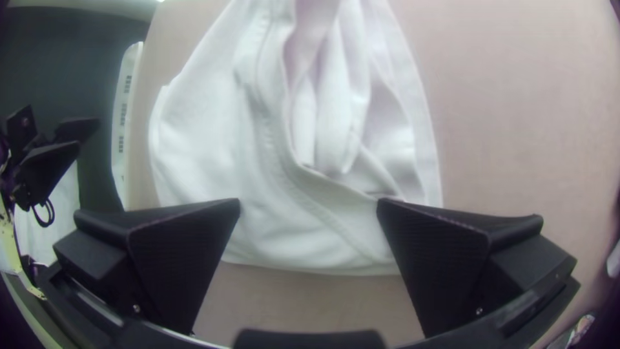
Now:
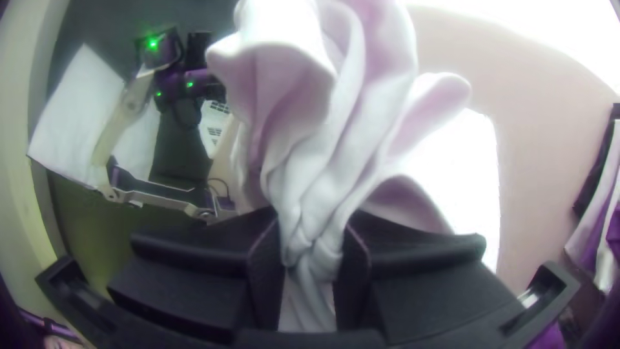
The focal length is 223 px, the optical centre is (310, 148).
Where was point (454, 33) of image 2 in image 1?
out of view
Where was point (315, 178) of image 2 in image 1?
moved
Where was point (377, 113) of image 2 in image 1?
moved
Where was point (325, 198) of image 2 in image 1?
moved
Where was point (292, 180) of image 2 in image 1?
moved
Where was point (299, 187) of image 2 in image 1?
moved
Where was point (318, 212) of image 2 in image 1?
moved
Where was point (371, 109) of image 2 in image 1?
moved
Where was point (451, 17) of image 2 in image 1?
out of view
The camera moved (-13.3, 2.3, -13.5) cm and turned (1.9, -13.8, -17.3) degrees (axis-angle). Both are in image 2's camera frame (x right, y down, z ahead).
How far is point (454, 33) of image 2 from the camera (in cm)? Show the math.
Same point in image 1: out of view, so can't triangulate
Depth by eye ≈ 27.0 cm
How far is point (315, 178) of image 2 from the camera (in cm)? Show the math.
Same point in image 1: it moved, so can't triangulate
Depth by eye ≈ 8.1 cm
